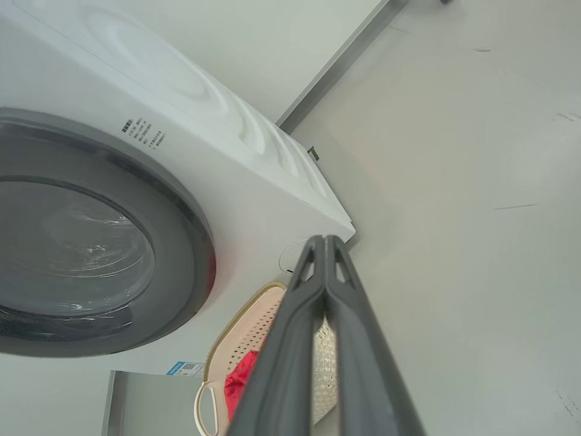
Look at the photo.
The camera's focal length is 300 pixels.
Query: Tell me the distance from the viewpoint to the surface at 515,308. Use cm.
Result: It's 37.2cm away.
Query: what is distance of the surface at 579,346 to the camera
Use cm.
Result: The camera is 30.6cm from the surface at 579,346.
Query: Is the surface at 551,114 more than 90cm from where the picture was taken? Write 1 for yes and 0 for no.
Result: 0
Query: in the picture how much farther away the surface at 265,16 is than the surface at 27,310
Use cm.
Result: Just about 27.8cm.
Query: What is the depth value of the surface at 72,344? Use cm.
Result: That's 52.7cm.
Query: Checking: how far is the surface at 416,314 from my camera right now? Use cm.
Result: Its depth is about 47.6cm.
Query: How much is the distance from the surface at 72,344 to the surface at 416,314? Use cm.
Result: Straight line: 58.4cm.
